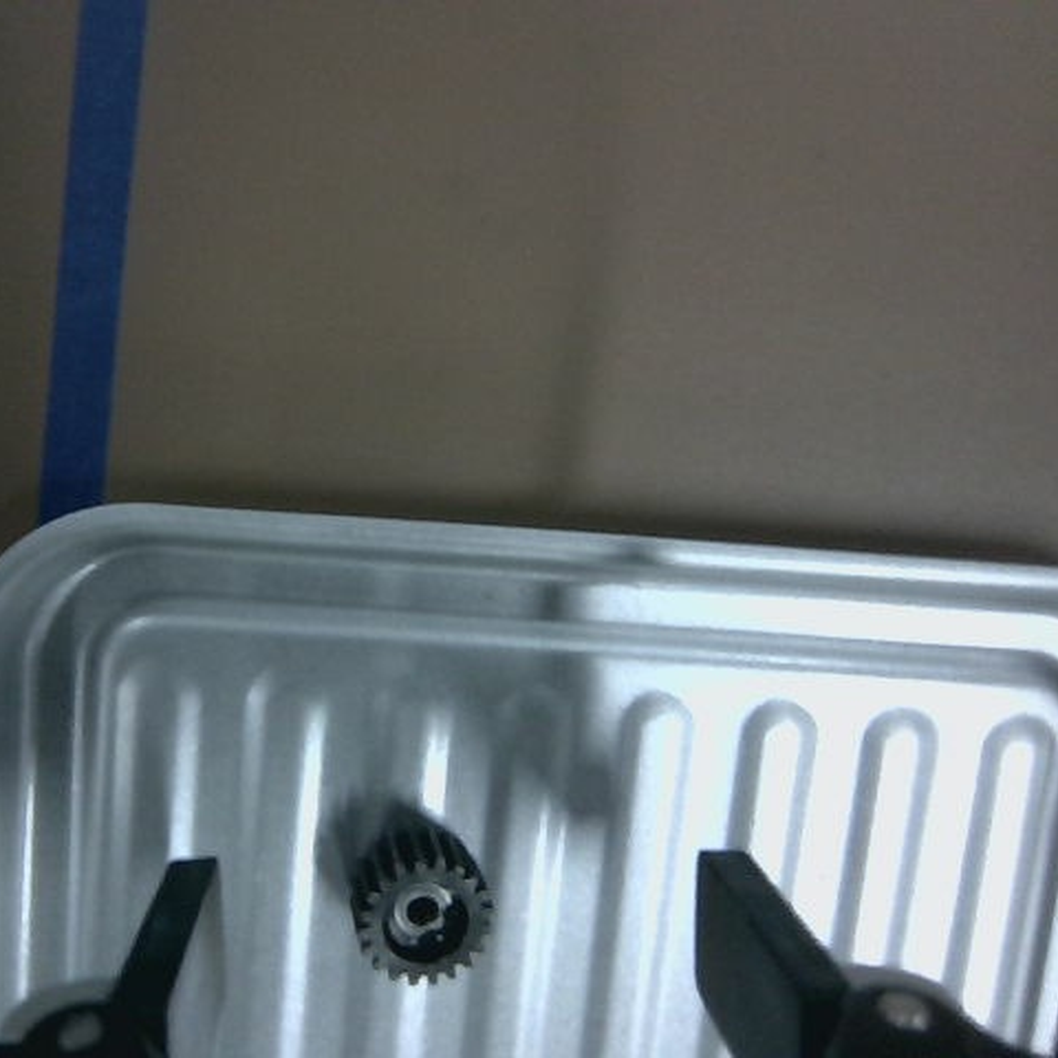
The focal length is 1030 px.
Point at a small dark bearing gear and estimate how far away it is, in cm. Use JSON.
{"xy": [422, 902], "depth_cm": 15.8}
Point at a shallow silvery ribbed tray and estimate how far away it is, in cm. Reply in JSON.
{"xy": [181, 682], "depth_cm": 16.2}
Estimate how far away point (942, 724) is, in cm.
16.7
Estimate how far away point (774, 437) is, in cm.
16.4
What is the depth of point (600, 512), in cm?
16.5
